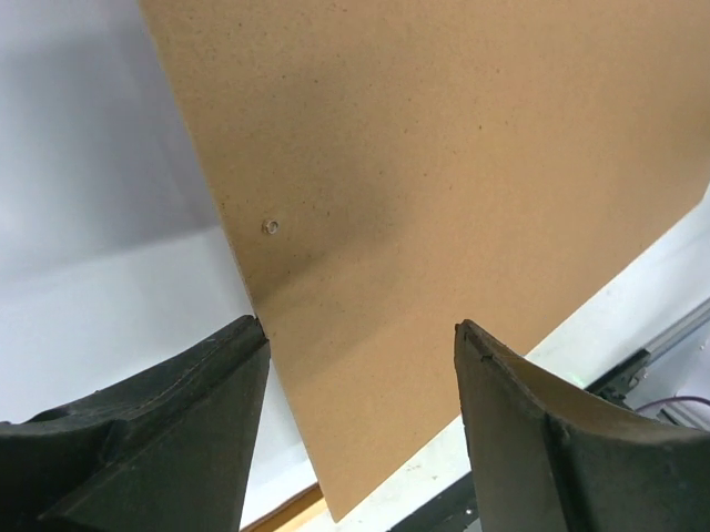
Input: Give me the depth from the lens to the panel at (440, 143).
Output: Roughly 0.198 meters.
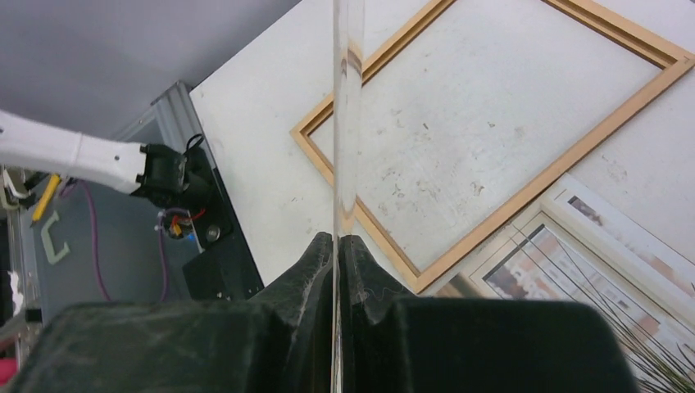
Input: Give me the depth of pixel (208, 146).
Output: Roughly 0.695 meters.
